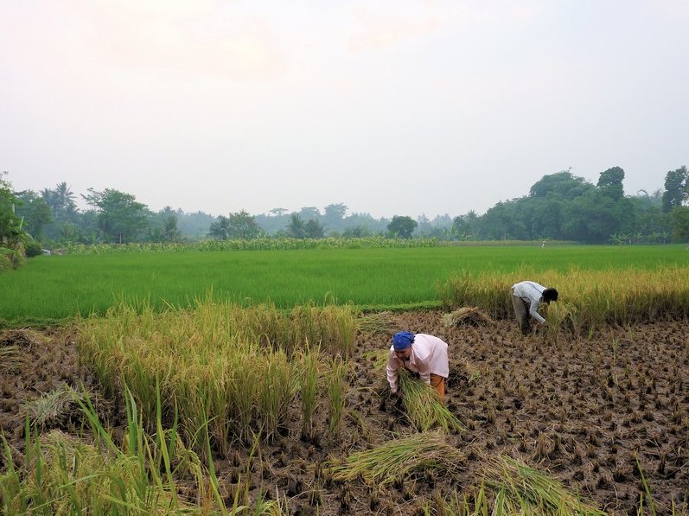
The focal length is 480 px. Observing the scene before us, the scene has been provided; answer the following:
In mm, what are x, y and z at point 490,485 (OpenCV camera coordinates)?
(746, 1161, 2428)

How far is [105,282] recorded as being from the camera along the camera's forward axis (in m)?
10.4

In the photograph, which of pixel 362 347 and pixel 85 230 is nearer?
pixel 362 347

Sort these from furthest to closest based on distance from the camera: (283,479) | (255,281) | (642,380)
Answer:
1. (255,281)
2. (642,380)
3. (283,479)

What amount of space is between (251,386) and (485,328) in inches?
156

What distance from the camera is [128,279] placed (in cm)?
1092

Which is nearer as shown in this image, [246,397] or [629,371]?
[246,397]

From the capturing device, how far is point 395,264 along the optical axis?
1456 cm

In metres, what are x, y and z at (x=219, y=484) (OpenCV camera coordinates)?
(-0.64, 1.15, 2.41)

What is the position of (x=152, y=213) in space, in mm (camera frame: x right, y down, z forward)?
(-27586, -6462, 68312)

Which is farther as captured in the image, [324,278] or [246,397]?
[324,278]

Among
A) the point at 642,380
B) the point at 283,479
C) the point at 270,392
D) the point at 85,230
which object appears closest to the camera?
the point at 283,479

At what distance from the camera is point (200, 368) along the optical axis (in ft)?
9.61

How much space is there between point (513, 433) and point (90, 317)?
14.6 ft

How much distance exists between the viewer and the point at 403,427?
3096 millimetres

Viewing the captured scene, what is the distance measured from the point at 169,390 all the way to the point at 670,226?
57033 mm

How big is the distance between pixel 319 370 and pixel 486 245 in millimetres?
42804

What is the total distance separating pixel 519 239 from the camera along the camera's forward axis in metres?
58.2

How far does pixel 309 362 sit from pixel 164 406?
98cm

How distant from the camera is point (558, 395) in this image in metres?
3.76

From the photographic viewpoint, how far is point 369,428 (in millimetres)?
3117

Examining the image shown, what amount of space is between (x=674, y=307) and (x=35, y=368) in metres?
7.95

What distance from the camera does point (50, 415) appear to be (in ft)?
9.86
